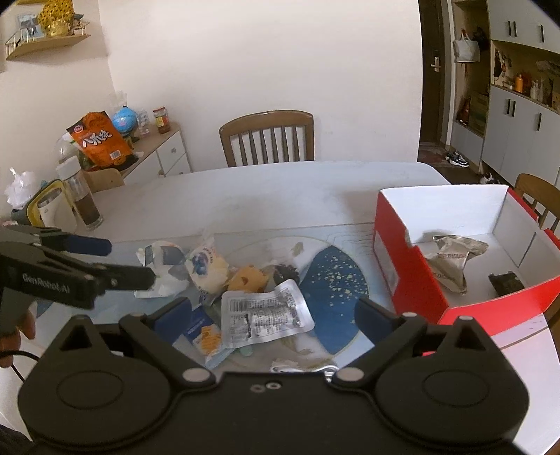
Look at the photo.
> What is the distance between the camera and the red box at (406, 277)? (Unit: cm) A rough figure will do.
Somewhere near 28 centimetres.
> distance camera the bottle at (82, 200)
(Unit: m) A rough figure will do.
0.54 metres or so.
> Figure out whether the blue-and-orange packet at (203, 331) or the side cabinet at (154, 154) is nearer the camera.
Closer: the blue-and-orange packet
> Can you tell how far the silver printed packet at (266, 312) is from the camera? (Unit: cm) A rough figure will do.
Around 30 centimetres.
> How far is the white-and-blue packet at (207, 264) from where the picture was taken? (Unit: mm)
Maybe 348 millimetres.
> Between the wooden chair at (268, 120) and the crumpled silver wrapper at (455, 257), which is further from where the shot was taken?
The wooden chair, I'd say.
